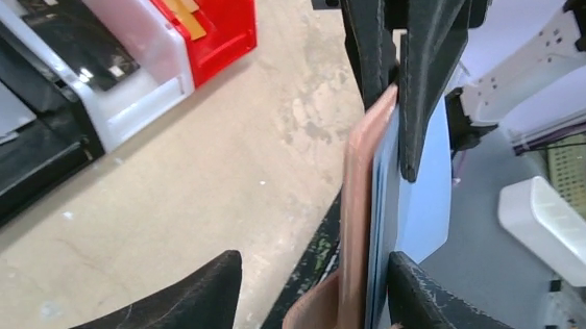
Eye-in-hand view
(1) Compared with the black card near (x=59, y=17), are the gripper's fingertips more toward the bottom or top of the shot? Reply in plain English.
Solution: The gripper's fingertips are nearer the bottom of the shot than the black card near (x=59, y=17).
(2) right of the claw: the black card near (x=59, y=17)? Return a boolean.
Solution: False
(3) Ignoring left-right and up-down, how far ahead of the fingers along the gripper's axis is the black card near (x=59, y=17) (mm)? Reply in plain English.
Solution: Around 326 mm forward.
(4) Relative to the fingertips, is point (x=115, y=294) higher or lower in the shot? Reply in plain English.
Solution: In the shot, point (x=115, y=294) appears lower than the fingertips.
